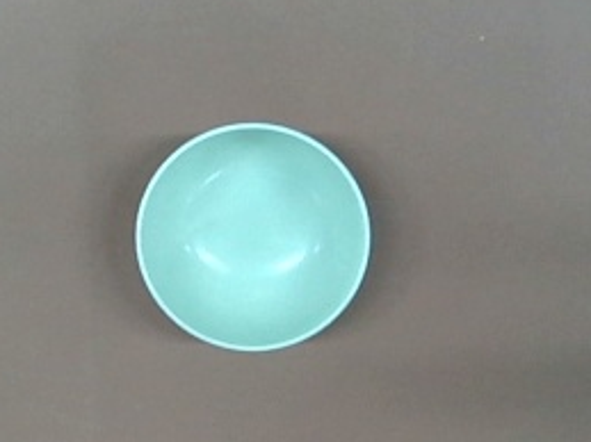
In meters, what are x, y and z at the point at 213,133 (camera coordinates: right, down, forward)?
(-0.047, -0.050, 0.512)

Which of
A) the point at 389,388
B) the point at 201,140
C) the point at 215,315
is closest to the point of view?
the point at 201,140

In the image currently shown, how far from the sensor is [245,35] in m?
0.544

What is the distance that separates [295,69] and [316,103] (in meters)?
0.024

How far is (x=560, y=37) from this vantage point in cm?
55.1

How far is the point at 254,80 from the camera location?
1.805 feet

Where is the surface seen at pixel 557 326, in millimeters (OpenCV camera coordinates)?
(174, 71, 590)

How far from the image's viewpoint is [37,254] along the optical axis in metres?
0.566

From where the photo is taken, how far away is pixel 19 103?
0.546 m

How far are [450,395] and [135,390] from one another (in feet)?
0.701

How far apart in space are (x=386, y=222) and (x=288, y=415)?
0.486 ft

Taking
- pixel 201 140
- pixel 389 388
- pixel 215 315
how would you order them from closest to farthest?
pixel 201 140 < pixel 215 315 < pixel 389 388

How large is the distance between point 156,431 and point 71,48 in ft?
0.846

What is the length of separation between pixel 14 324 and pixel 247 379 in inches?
6.27

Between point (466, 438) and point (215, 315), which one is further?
point (466, 438)

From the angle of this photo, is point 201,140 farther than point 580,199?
No

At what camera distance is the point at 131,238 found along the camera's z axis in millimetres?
567

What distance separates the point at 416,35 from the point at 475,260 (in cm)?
14.8

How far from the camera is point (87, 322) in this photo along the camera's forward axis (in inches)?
22.71

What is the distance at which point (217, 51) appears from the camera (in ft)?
1.790

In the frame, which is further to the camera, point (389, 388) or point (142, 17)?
point (389, 388)

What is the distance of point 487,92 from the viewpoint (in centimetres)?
55.7

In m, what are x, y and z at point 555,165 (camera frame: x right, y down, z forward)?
(0.163, -0.034, 0.568)
